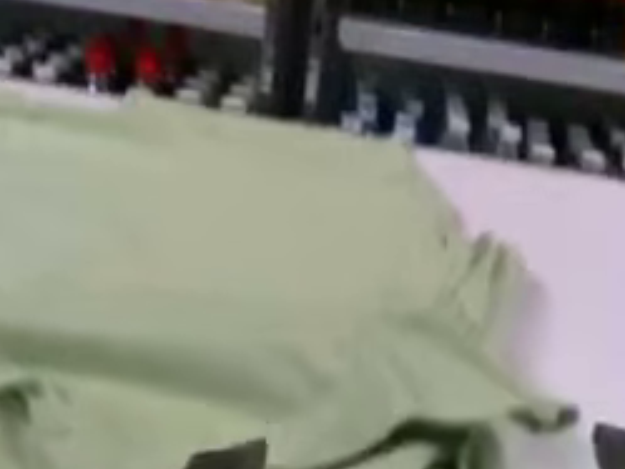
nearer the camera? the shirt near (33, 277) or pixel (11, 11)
the shirt near (33, 277)
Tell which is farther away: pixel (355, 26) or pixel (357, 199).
pixel (355, 26)
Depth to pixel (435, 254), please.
407 millimetres
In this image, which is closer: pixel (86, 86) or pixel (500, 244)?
pixel (500, 244)
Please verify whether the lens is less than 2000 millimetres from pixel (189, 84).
yes
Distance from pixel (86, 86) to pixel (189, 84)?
157 millimetres
